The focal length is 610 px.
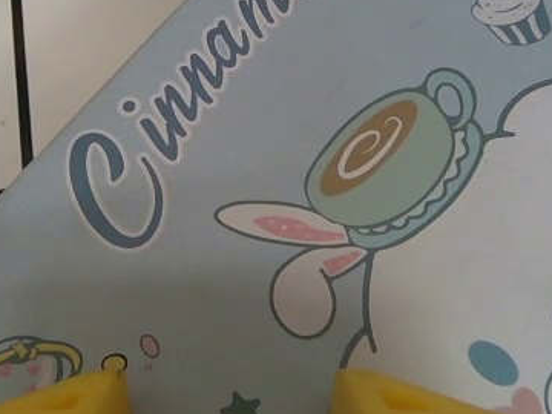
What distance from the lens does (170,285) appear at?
99 mm

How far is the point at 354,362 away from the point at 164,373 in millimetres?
30

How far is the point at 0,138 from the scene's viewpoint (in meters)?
0.183

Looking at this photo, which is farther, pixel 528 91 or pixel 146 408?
pixel 528 91

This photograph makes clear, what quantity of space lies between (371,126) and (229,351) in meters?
0.047

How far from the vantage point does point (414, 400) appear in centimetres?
8.4

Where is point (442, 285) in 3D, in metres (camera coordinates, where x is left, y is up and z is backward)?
(-0.027, -0.013, -0.103)

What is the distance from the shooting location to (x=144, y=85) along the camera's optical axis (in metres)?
0.109

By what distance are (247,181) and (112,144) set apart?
25 millimetres

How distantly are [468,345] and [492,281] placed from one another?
0.012 metres

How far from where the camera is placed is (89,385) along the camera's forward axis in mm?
84

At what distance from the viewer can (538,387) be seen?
9.9 centimetres

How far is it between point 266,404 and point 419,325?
2.8cm

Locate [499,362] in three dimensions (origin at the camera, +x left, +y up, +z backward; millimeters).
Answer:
(-35, -24, -100)

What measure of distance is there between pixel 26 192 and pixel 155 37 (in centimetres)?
3.8

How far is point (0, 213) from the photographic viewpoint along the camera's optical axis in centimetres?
10.1

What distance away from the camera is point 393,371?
98 millimetres

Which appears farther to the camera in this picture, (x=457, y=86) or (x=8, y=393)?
(x=457, y=86)

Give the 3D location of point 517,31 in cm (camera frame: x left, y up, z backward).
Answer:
(-4.7, 3.4, -12.0)

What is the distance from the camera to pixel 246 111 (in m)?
0.109
